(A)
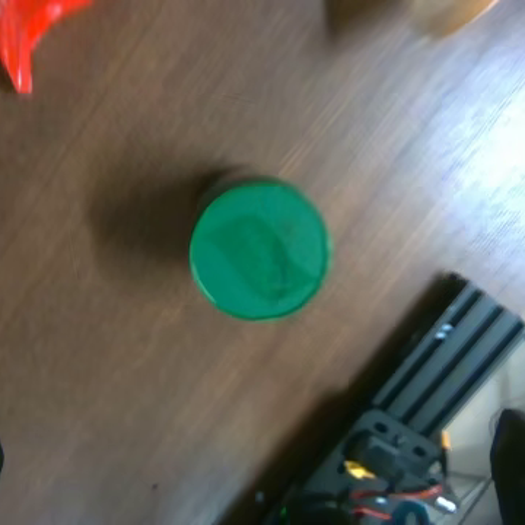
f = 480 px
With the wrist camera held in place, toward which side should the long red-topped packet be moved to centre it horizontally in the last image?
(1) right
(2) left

(1) right

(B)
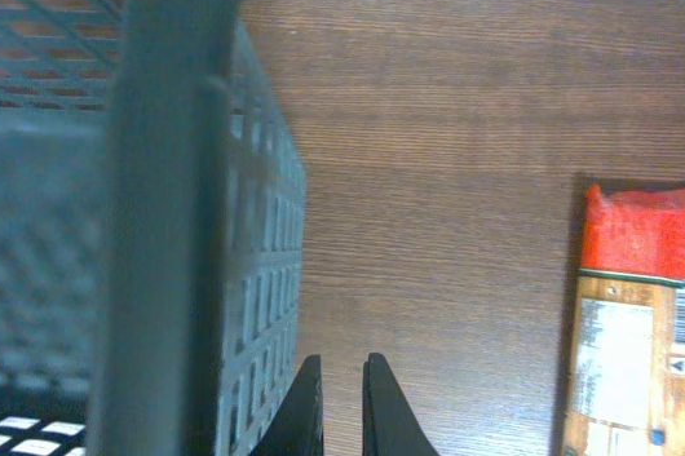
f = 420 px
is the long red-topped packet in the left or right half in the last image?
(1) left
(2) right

(2) right

